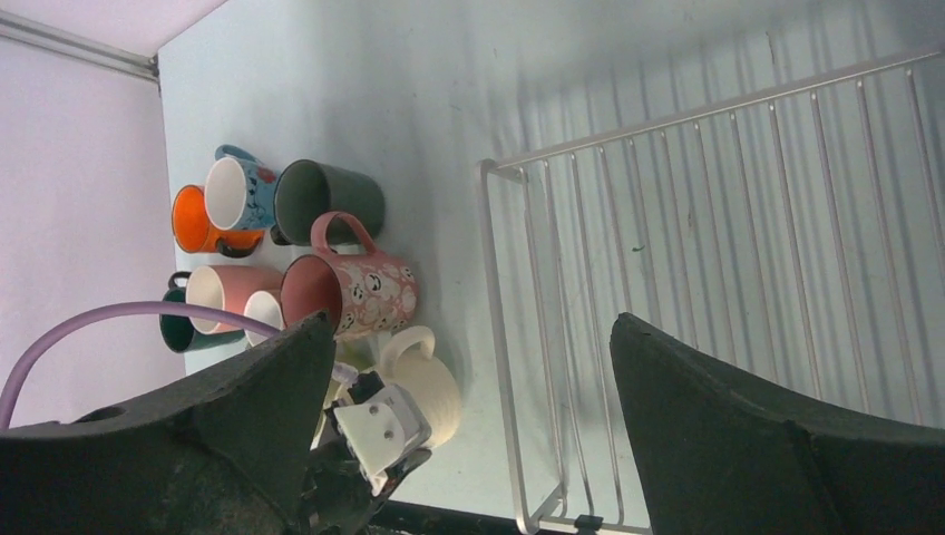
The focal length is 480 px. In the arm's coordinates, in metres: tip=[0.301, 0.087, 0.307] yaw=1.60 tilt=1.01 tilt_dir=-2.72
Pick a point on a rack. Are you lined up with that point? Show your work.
Rack: at (726, 223)
Spot straight below the gripper: (659, 289)
Error right in the image ≈ 0.051 m
Error up in the image ≈ 0.054 m
Image right, in the arm's axes = (cos(yaw), sin(yaw)) = (cos(1.60), sin(1.60)) = (-0.029, 1.000)
Image up, in the arm's axes = (-sin(yaw), cos(yaw)) = (-1.000, -0.029)
Move = error right × image right + error up × image up = 0.051 × (-0.029, 1.000) + 0.054 × (-1.000, -0.029) = (-0.055, 0.049) m
Goal = tip + move = (0.301, 0.087) + (-0.055, 0.049) = (0.246, 0.136) m
Length of the move = √((-0.055)² + 0.049²) = 0.074 m
Lined up (within 0.02 m)? 0.074 ≥ 0.02, so no
